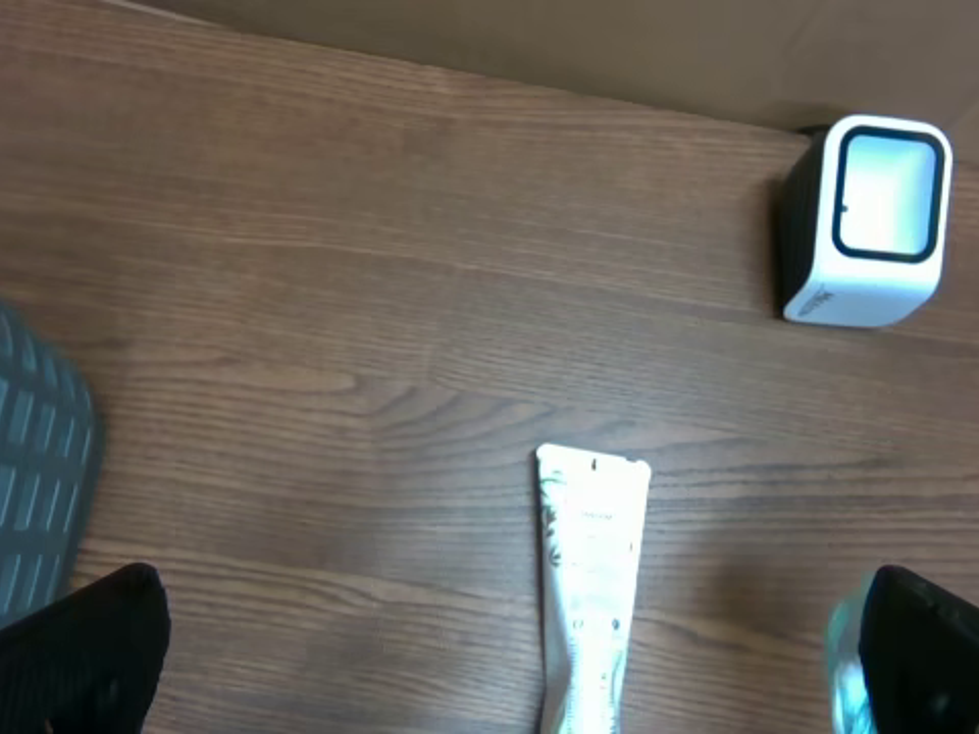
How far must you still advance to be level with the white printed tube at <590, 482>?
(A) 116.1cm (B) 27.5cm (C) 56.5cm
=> (B) 27.5cm
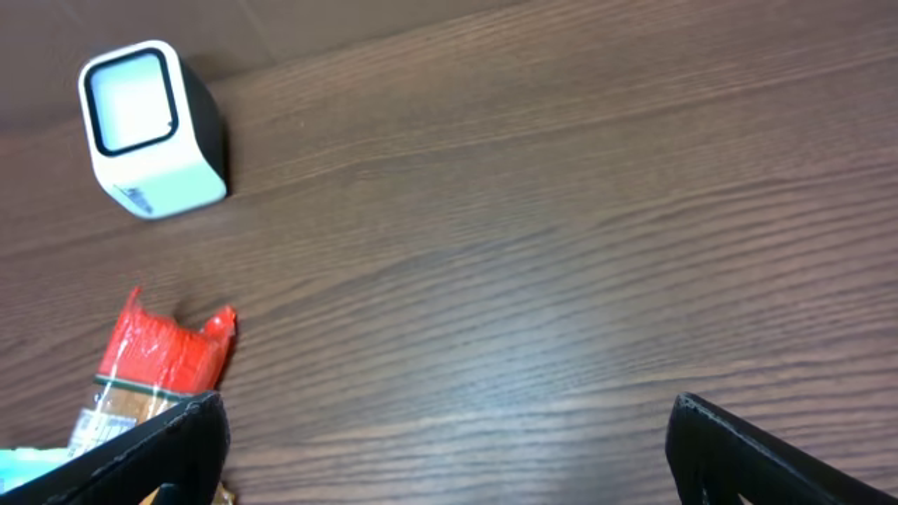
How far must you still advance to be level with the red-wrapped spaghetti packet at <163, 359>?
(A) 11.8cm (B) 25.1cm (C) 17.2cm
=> (C) 17.2cm
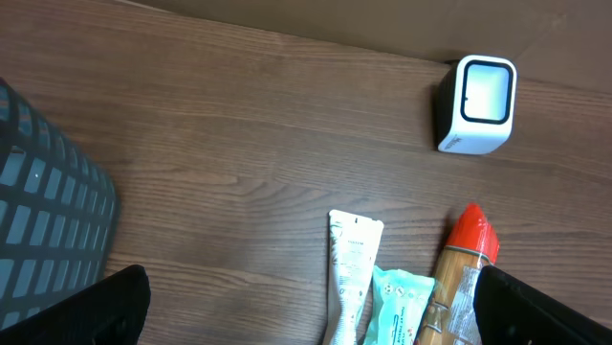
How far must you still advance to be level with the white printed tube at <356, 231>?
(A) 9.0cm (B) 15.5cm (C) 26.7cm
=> (C) 26.7cm
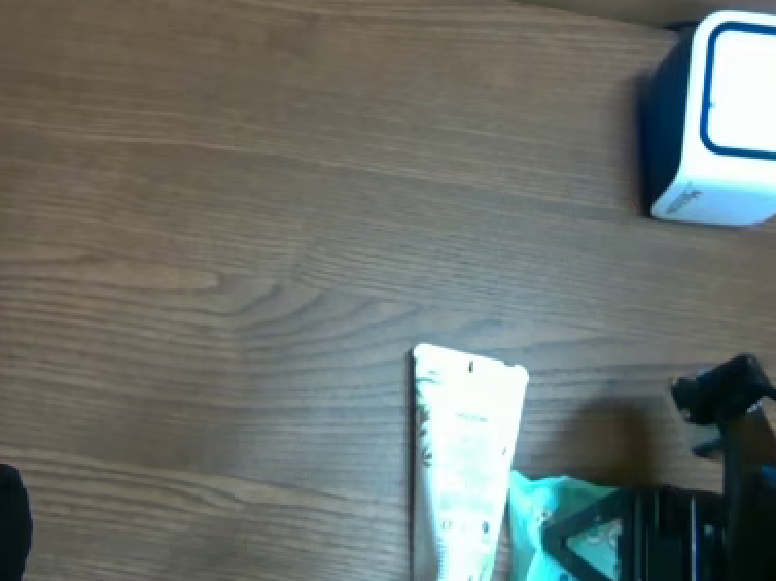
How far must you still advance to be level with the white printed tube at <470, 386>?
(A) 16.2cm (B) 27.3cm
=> (B) 27.3cm
